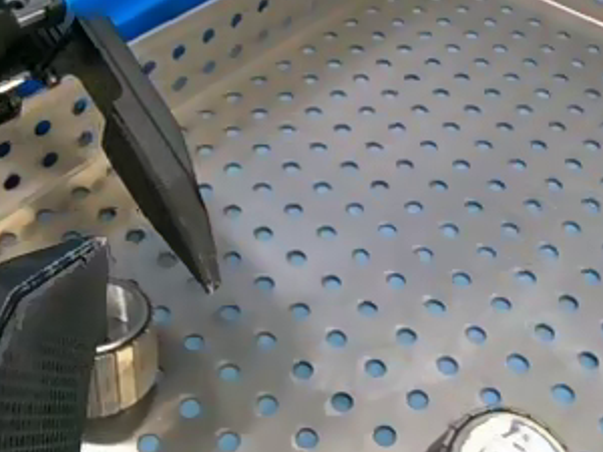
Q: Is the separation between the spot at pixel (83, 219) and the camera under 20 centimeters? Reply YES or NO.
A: NO
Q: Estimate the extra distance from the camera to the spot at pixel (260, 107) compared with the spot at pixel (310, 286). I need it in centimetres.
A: 4.6 centimeters
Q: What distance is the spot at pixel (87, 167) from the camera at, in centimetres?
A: 28.5 centimeters
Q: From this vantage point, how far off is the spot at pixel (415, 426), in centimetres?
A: 23.4 centimeters
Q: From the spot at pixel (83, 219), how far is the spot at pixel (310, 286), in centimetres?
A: 8.1 centimeters
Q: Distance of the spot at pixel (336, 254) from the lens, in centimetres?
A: 27.6 centimeters
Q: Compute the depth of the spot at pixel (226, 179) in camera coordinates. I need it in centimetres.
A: 29.2 centimeters
